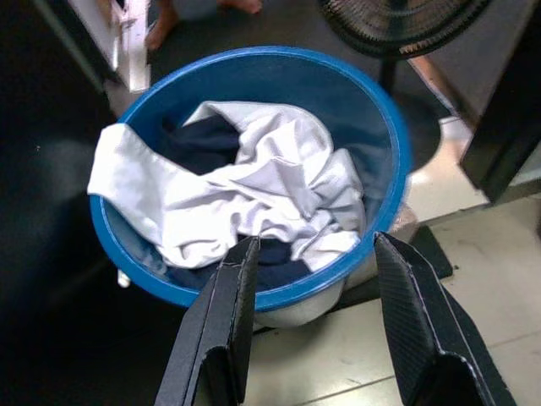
the point at (166, 150) z distance from camera (centimetres) = 43
the point at (209, 320) camera range (centimetres) = 7
depth at the point at (524, 264) (centimetres) = 79
the point at (220, 123) / the point at (307, 164) distance (centimetres) = 12
